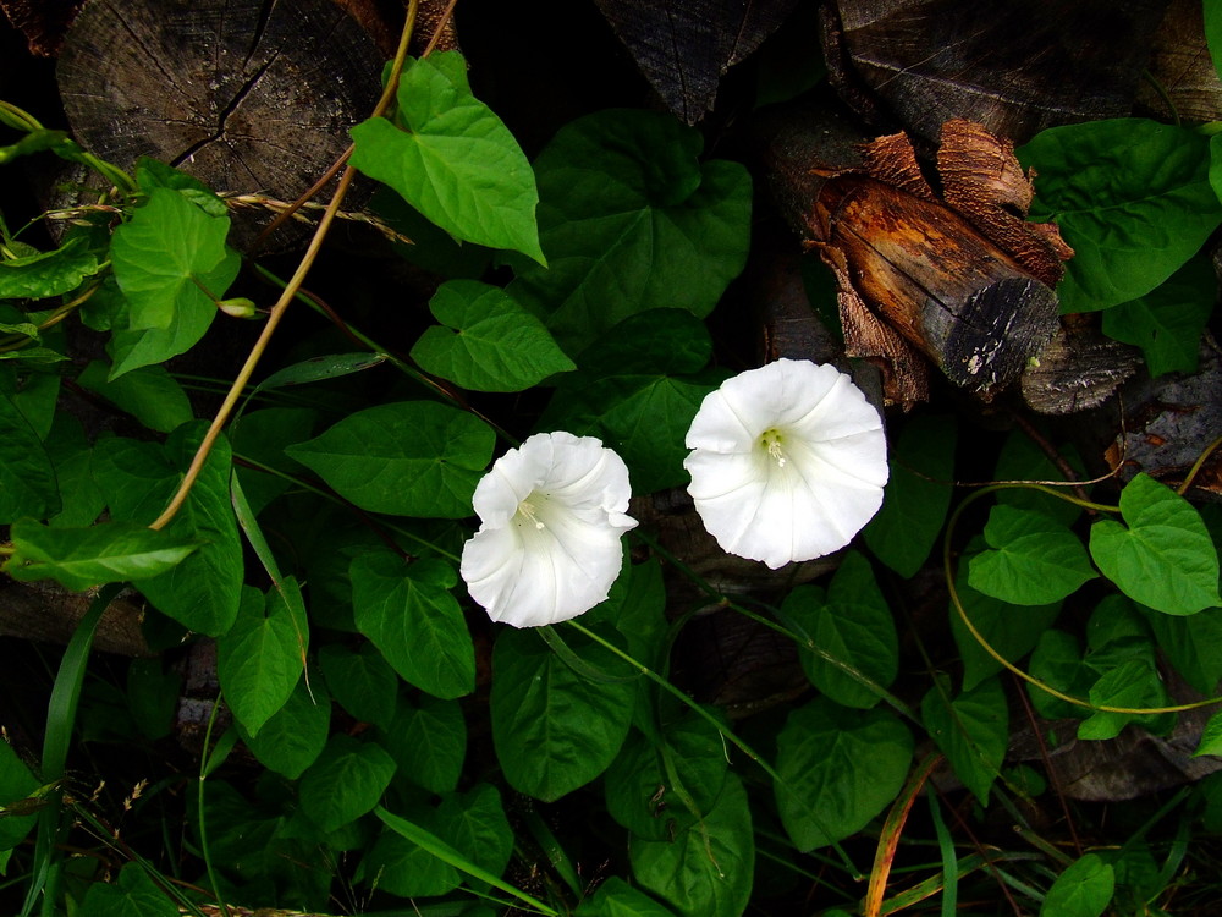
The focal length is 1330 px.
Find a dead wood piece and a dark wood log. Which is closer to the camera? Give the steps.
Dead wood piece: pixel (1077, 368), depth ≈ 42.3 cm
Dark wood log: pixel (923, 250), depth ≈ 38.1 cm
Comparison: 38.1 < 42.3
Closer: dark wood log
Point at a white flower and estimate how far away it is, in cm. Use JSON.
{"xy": [786, 462], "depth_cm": 41.6}
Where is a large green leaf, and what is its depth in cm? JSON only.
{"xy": [633, 225], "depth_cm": 43.3}
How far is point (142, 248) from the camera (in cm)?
34.1
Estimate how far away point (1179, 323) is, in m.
0.42
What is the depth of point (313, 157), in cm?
37.9
